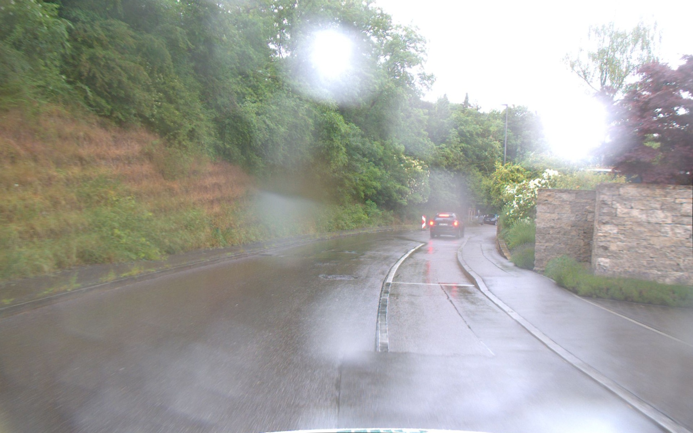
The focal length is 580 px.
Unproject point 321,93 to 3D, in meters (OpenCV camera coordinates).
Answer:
(-1.92, -7.00, 35.95)

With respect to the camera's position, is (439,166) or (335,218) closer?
(335,218)

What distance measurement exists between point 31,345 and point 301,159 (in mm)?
22639

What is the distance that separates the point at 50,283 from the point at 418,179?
143 ft

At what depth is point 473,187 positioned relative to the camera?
6659 centimetres

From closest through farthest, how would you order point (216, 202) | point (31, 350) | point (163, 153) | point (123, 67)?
1. point (31, 350)
2. point (123, 67)
3. point (163, 153)
4. point (216, 202)

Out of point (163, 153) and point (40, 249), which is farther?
point (163, 153)

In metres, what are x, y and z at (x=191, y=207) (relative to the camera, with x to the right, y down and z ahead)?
(-5.60, -0.17, 20.33)

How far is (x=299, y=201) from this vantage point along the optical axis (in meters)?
33.8

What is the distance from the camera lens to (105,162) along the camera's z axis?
1643 centimetres

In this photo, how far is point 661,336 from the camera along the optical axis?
23.3ft

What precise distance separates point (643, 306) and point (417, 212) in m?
48.7

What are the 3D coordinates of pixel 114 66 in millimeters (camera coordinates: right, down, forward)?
(-6824, -4010, 16754)

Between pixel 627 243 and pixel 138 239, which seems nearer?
pixel 627 243

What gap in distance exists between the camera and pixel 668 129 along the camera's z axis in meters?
11.0

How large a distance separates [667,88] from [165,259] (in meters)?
12.1

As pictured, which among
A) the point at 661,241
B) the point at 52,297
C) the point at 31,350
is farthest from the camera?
the point at 31,350

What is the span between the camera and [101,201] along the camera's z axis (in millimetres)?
15255

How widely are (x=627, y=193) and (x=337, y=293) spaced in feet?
18.7

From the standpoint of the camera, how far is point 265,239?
83.3ft

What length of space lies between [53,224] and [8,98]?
2994mm

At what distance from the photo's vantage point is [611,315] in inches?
339

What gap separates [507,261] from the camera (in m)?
17.7
